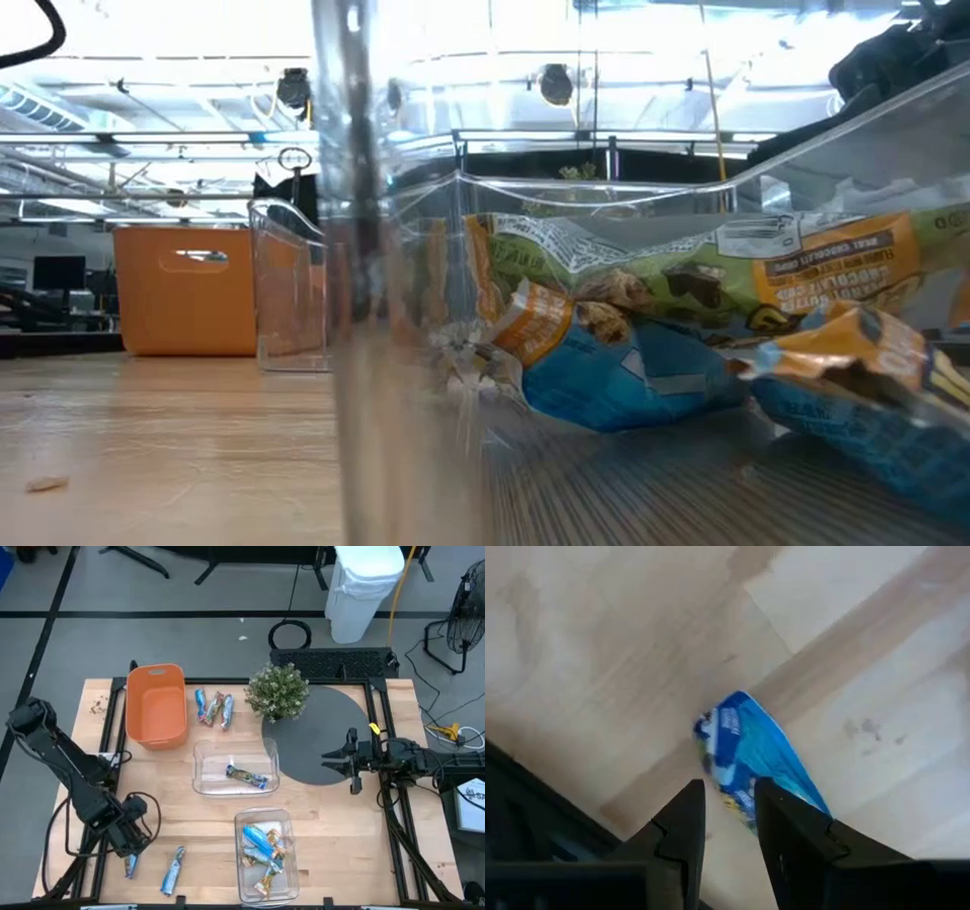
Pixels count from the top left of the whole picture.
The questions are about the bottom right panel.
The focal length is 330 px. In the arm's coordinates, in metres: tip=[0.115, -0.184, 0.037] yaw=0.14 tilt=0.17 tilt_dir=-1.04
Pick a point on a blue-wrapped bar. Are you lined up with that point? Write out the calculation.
Blue-wrapped bar: pixel (760, 762)
Where the gripper would land: (713, 726)
Error right in the picture ~ 0.022 m
Error up in the picture ~ -0.017 m
Picture right, in the arm's axes = (cos(yaw), sin(yaw)) = (cos(0.14), sin(0.14)) = (0.990, 0.140)
Picture up, in the arm's axes = (-sin(yaw), cos(yaw)) = (-0.140, 0.990)
Move = error right * picture right + error up * picture up = 0.022 * (0.990, 0.140) + (-0.017) * (-0.140, 0.990) = (0.024, -0.014) m
Goal = tip + move = (0.115, -0.184) + (0.024, -0.014) = (0.139, -0.198) m
Distance to move = sqrt(0.024**2 + (-0.014)**2) = 0.028 m
Lined up (within 0.02 m)? 0.028 >= 0.02, so no
